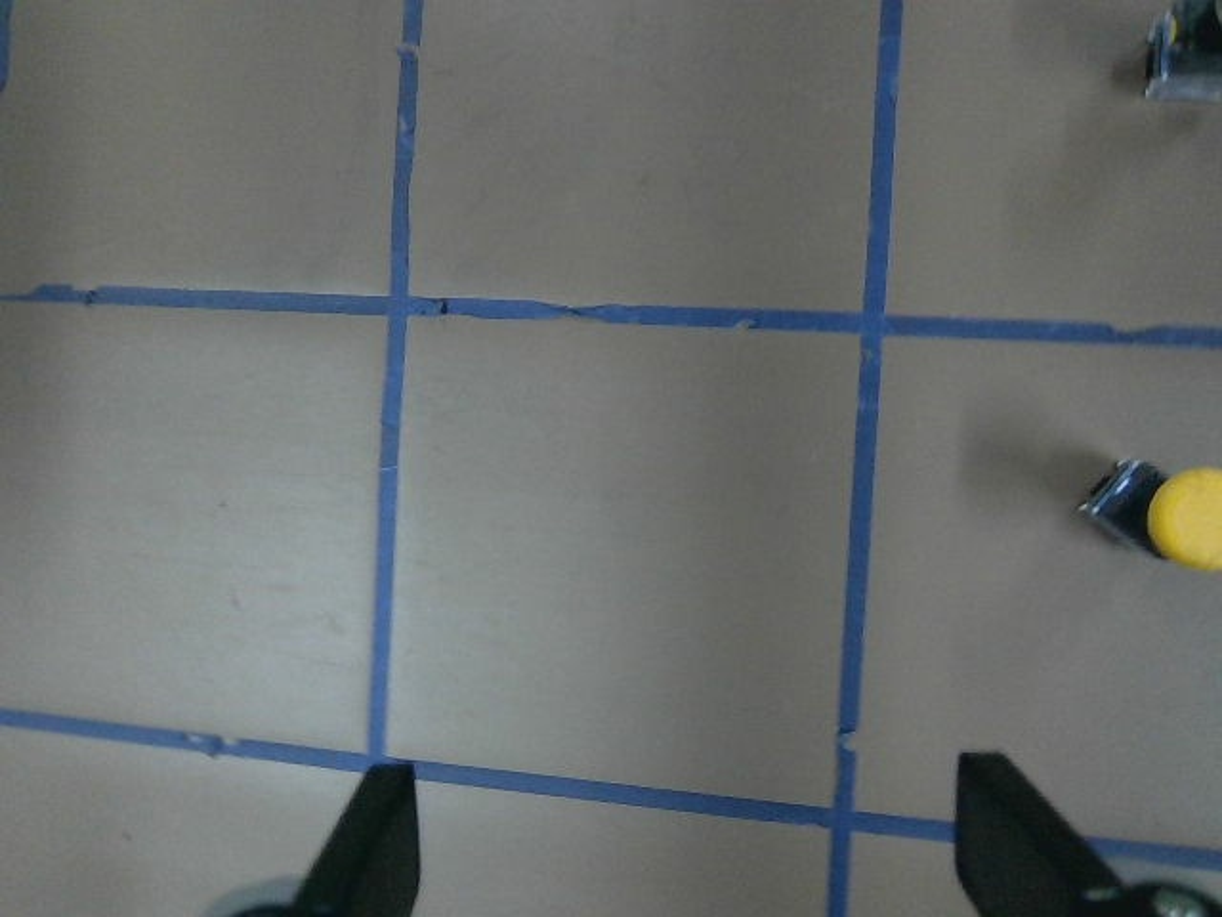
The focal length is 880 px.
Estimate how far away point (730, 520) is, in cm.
43.6
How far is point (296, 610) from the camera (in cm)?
47.2
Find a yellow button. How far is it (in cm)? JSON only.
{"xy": [1186, 507], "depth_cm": 33.0}
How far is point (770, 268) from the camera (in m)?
0.431
